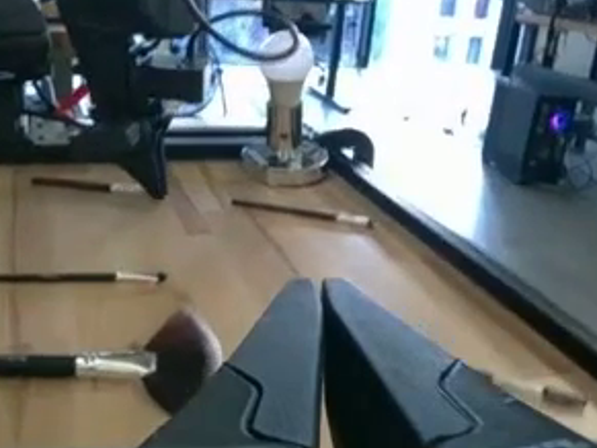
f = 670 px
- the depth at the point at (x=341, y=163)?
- Approx. 76.4 cm.
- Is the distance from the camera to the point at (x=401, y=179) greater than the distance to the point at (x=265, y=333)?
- Yes.
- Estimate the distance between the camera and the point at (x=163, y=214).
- Approx. 61.3 cm.
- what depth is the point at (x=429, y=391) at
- Approx. 7.0 cm.
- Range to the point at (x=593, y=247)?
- Approx. 285.2 cm.
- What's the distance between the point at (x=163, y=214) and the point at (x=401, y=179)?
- Approx. 286.0 cm.
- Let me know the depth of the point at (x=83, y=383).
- Approx. 38.0 cm.
